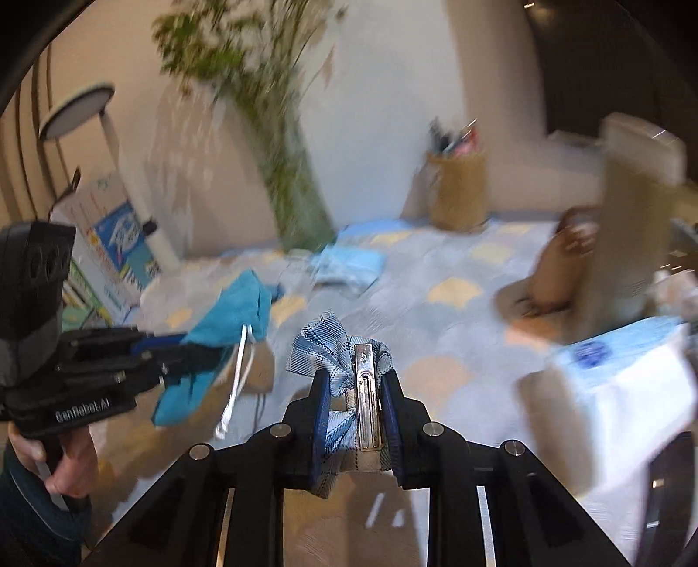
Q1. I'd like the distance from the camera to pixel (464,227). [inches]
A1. Looks like 13.7 inches.

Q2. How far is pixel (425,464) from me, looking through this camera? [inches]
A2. The depth is 2.6 inches.

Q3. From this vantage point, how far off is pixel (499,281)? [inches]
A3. I'd say 10.3 inches.

